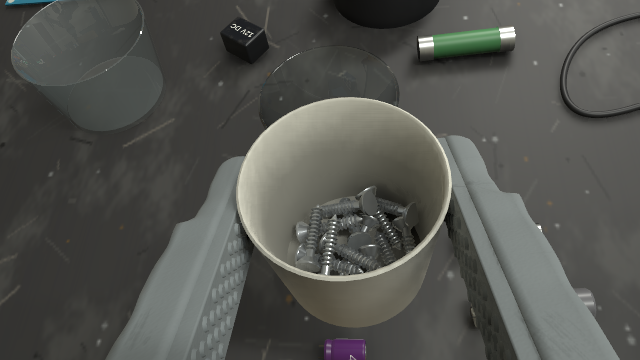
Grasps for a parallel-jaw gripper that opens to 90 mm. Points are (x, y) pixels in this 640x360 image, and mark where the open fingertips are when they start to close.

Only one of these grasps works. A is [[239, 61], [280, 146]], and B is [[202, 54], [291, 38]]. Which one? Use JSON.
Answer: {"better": "B", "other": "finger_hits_object"}

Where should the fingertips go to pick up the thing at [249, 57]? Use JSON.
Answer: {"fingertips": [[225, 67], [268, 28]]}

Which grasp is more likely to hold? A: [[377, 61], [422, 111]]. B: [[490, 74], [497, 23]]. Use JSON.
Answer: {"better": "B", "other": "misses"}

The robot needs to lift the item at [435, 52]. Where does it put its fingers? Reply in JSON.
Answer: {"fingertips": [[460, 30], [468, 71]]}

